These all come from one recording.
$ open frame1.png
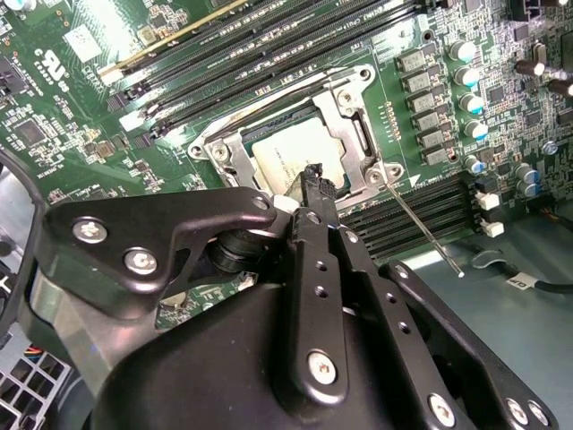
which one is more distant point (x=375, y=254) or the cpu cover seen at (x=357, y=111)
Out of point (x=375, y=254) and the cpu cover seen at (x=357, y=111), the one further from the camera is point (x=375, y=254).
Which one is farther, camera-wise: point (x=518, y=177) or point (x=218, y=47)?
Of point (x=518, y=177) and point (x=218, y=47), the one with the larger depth is point (x=518, y=177).
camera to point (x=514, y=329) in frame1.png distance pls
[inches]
Relative to the camera, point (x=514, y=329) in frame1.png sits at a depth of 6.7 inches.
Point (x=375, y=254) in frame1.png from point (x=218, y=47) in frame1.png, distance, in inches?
The actual distance between point (x=375, y=254) in frame1.png and point (x=218, y=47) in frame1.png is close to 5.9 inches.
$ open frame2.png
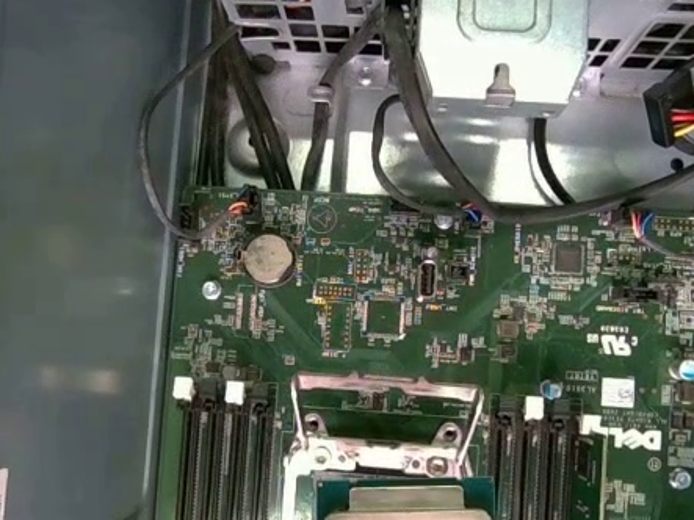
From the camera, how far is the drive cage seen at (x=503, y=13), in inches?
The distance from the camera to the drive cage seen at (x=503, y=13) is 7.2 inches.
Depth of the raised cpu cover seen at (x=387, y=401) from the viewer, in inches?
As far as I can tell, the raised cpu cover seen at (x=387, y=401) is 9.8 inches from the camera.
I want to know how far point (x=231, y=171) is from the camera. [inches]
As far as I can tell, point (x=231, y=171) is 11.2 inches from the camera.
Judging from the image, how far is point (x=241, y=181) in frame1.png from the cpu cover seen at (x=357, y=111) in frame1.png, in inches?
A straight line from point (x=241, y=181) in frame1.png to the cpu cover seen at (x=357, y=111) in frame1.png would be 2.8 inches long.
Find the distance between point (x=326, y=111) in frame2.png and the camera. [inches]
Looking through the camera, point (x=326, y=111) in frame2.png is about 11.1 inches away.
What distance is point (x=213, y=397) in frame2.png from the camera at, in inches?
The camera's distance to point (x=213, y=397) in frame2.png comes out to 9.5 inches.
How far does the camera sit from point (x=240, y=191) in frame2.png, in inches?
Looking through the camera, point (x=240, y=191) in frame2.png is about 10.5 inches away.
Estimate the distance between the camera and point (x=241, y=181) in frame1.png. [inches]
The scene depth at point (x=241, y=181) in frame1.png is 7.5 inches.
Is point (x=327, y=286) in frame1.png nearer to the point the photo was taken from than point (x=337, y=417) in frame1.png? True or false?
false
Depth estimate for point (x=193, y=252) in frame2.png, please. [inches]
The distance from the camera to point (x=193, y=252) in frame2.png is 10.4 inches.
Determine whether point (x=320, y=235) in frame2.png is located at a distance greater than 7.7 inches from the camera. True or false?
true
